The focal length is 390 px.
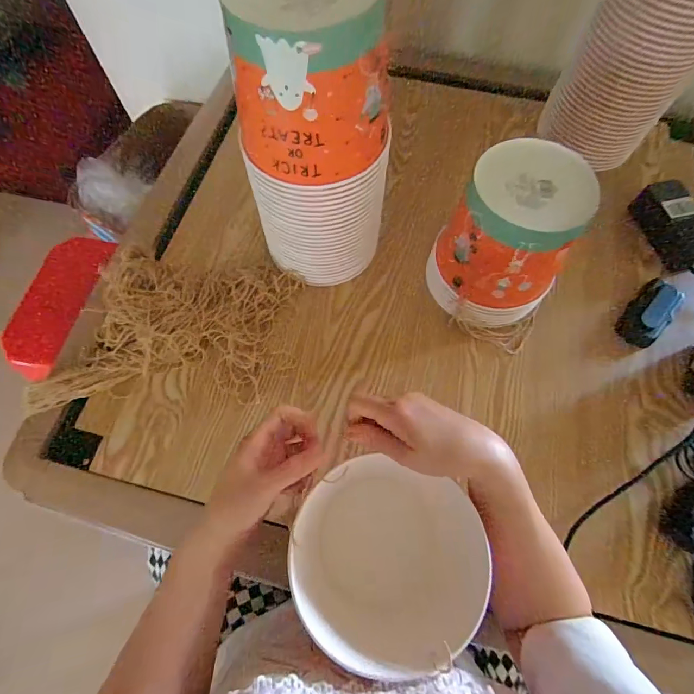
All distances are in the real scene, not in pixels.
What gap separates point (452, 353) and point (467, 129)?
1.528 ft

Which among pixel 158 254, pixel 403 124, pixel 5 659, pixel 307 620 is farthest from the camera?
pixel 403 124

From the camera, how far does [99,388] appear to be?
50.2cm

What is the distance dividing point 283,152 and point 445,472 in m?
0.322

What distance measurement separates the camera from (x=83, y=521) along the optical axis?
0.475 m

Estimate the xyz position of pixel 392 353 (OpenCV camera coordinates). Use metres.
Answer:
(0.063, 0.009, 0.538)

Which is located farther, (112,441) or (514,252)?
(112,441)

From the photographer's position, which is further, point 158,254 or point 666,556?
point 158,254

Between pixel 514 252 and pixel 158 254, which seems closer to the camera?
pixel 514 252

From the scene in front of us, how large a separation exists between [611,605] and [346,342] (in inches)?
16.63

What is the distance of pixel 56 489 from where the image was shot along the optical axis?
47.8cm

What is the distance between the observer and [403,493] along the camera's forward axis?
441 mm

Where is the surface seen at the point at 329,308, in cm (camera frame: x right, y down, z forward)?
(-2.5, -5.6, 56.6)

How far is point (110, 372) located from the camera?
0.506m

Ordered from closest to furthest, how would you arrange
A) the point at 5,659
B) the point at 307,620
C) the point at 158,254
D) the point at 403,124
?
the point at 307,620 < the point at 5,659 < the point at 158,254 < the point at 403,124

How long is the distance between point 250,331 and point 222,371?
63 mm

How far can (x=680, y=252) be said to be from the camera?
1.895 feet

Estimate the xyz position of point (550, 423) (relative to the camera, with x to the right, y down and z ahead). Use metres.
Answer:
(0.265, 0.100, 0.510)

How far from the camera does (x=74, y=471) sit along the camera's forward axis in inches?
18.94

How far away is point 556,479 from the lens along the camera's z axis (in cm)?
48.2

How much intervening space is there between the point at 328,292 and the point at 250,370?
0.525 feet

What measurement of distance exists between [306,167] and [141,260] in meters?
0.313

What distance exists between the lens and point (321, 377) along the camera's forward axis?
1.730 feet
